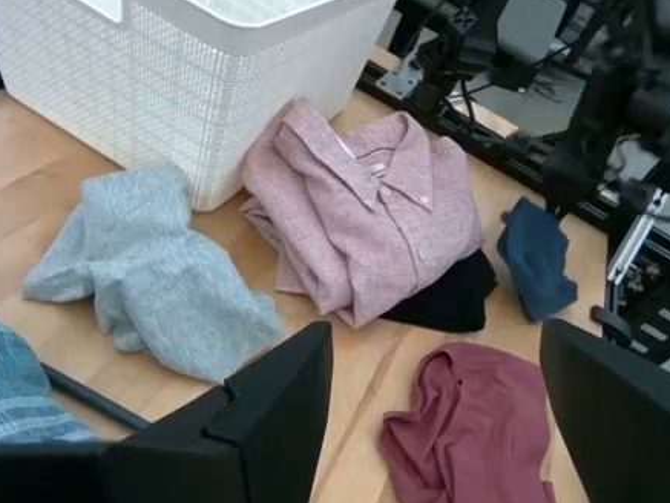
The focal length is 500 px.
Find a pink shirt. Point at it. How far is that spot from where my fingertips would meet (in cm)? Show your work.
Where the fingertips would meet: at (433, 337), depth ≈ 11.0 cm
Pink shirt: at (361, 207), depth ≈ 48.1 cm
Ahead = object depth - fingertip depth = 48.1 - 11.0 = 37.1 cm
Right of the fingertips ≈ -3.6 cm
Down from the fingertips ≈ -6.0 cm
Distance = √(ahead² + right² + down²) = √(37.1² + (-3.6)² + (-6.0)²) = 37.8 cm
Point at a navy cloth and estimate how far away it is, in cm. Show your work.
Position in the image: (531, 246)
Opposite edges: (516, 205), (560, 310)
Size in pixels = √((560 - 516)² + (310 - 205)²) = 114 px
Actual size ≈ 13.5 cm
Depth = focal length · actual size / size in pixels = 500 · 13.5 / 114 = 59.2 cm
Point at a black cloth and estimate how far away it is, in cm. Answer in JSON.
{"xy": [446, 307], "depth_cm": 52.7}
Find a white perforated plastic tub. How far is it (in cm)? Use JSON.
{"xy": [160, 59], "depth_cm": 39.0}
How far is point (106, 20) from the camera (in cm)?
38.7
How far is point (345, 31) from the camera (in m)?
0.524
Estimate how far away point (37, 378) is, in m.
0.317
